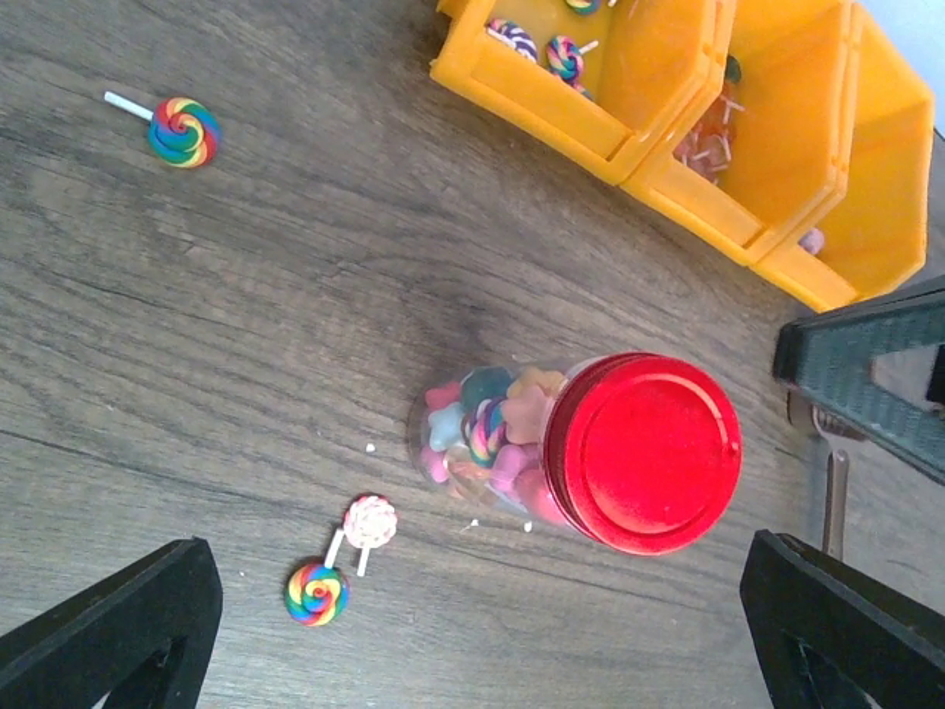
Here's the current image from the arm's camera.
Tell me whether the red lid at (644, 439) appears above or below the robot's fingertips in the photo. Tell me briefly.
In the photo, the red lid at (644, 439) is above the robot's fingertips.

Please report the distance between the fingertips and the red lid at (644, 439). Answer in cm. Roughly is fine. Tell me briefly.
10 cm away.

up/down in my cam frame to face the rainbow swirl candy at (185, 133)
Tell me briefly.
Needs to go up.

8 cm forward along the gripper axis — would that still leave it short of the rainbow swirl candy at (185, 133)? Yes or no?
yes

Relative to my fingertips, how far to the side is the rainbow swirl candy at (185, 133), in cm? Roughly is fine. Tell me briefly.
It's 12 cm to the left.

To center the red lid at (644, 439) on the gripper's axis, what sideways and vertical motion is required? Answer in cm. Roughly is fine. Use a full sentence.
Move the gripper 5 cm to the right and 3 cm down.

